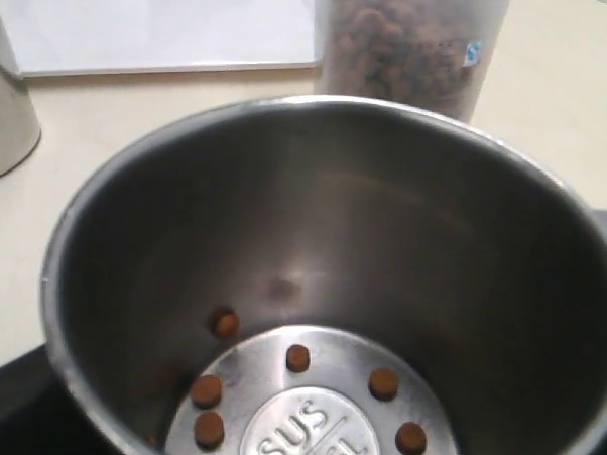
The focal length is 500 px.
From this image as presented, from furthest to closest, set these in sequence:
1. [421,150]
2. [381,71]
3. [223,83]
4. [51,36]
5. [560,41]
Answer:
[560,41], [51,36], [223,83], [381,71], [421,150]

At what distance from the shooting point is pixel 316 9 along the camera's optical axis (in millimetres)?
191

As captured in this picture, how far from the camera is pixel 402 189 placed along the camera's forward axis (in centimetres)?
12.3

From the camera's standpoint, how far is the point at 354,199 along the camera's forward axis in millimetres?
125

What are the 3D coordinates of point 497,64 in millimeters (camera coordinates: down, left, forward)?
(-104, -123, 313)

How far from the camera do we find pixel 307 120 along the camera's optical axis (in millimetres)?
114

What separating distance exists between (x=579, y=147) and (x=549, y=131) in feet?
0.056

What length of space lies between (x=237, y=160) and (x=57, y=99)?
0.640 ft

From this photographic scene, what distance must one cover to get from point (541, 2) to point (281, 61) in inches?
10.05

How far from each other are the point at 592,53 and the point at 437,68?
22.5 cm

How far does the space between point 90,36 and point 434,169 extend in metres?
0.280

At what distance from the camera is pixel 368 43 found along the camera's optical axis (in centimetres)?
16.9

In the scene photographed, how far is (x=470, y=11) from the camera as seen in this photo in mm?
161

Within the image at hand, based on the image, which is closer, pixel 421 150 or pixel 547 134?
pixel 421 150

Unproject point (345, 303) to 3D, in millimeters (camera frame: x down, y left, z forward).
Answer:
(16, -9, 103)

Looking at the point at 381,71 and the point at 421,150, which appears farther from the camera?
the point at 381,71

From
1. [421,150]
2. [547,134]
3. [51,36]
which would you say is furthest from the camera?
[51,36]

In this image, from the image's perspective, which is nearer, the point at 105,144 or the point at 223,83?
the point at 105,144

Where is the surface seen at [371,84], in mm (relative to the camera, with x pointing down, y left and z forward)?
(-52, -25, 177)

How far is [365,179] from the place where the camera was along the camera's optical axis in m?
0.123

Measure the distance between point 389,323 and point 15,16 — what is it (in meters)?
0.345

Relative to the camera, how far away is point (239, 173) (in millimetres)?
110

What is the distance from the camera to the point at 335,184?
0.404 ft
